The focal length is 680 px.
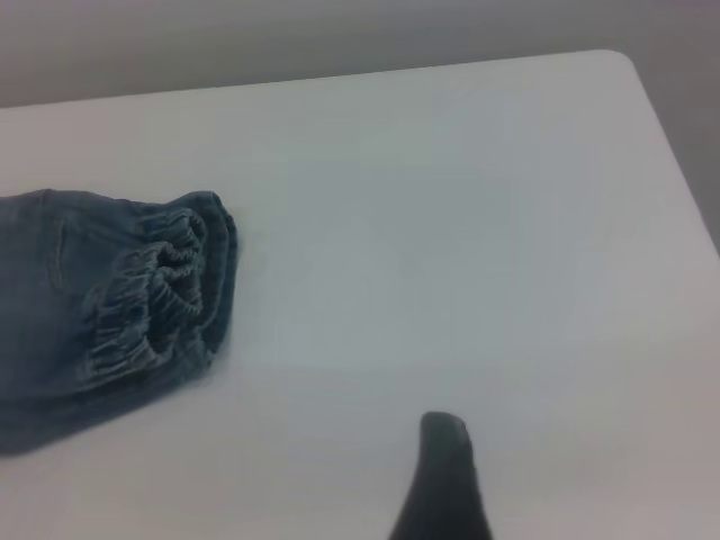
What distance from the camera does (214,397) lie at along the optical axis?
1.638ft

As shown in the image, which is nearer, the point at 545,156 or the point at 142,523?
the point at 142,523

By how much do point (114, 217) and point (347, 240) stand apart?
0.199 m

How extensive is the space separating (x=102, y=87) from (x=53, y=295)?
38.8cm

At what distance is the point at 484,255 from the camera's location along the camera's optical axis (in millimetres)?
559

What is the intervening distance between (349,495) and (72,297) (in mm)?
266

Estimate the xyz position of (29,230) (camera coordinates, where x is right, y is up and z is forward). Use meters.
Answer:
(-0.278, 0.040, 0.592)

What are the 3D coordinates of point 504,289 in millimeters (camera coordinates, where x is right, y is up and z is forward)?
(118, -10, 534)

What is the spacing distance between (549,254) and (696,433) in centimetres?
17.1

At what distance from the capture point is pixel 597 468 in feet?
1.444

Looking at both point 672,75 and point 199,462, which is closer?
point 199,462

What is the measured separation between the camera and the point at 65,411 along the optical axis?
49.5 cm

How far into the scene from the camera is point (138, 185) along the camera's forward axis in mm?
660

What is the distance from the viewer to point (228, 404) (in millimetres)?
494

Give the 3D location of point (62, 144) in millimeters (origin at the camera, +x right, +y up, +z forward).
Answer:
(-303, 137, 717)

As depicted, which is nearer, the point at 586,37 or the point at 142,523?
the point at 142,523

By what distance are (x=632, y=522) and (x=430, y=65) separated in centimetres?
55.1

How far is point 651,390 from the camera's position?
0.473 metres

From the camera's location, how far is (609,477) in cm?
43.6

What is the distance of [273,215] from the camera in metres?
0.614

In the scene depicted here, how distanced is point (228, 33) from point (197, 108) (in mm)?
103
